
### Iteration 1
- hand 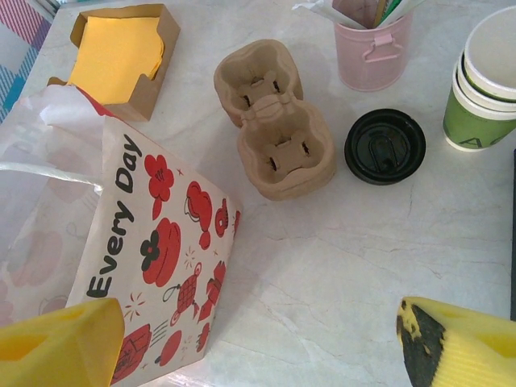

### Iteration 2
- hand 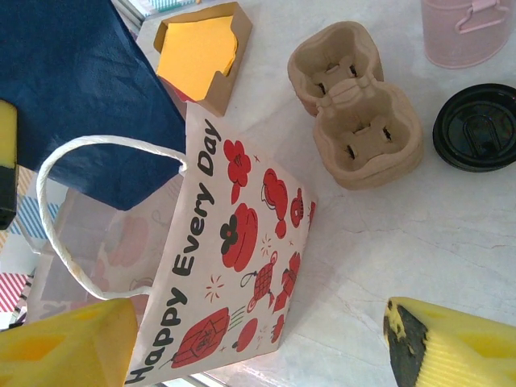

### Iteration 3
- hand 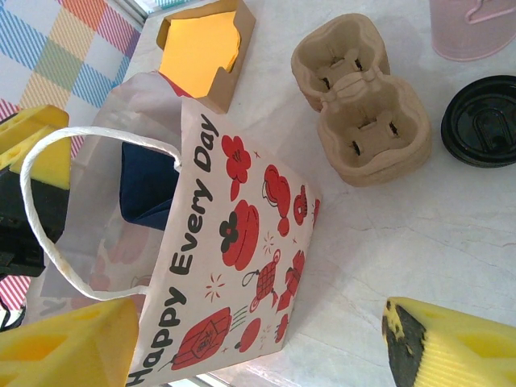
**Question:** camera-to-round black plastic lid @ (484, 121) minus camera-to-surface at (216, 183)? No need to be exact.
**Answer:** 10 centimeters behind.

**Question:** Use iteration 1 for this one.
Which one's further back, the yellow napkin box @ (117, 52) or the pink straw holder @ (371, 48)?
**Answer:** Probably the yellow napkin box.

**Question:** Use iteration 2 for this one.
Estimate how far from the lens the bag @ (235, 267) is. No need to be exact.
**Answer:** Looks like 26 centimeters.

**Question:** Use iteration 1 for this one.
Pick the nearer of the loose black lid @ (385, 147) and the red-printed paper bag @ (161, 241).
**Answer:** Pretty sure it's the red-printed paper bag.

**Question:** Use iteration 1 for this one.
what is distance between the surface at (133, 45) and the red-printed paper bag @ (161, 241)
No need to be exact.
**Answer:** ~48 centimeters

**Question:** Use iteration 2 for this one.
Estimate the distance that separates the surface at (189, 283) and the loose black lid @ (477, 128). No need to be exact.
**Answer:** About 34 centimeters apart.

